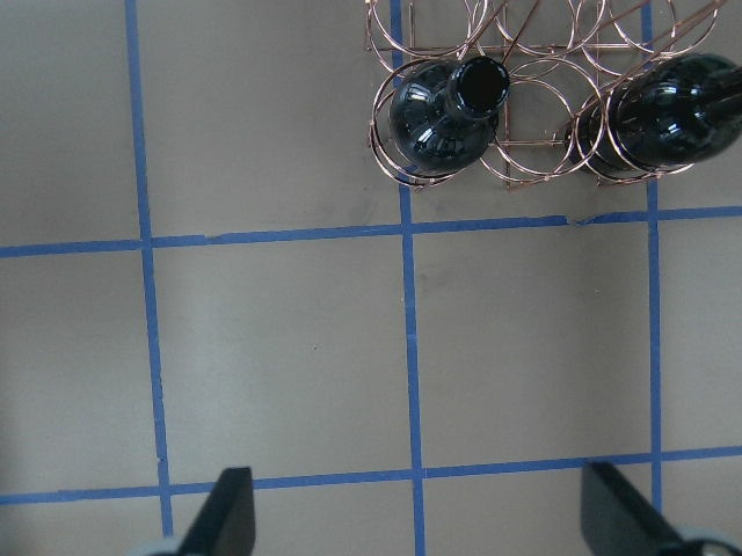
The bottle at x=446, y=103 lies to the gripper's right.
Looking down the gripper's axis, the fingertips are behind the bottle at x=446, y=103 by 0.136 meters.
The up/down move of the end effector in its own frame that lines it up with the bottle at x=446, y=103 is 0.134 meters up.
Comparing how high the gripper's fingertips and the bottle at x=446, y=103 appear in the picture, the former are lower.
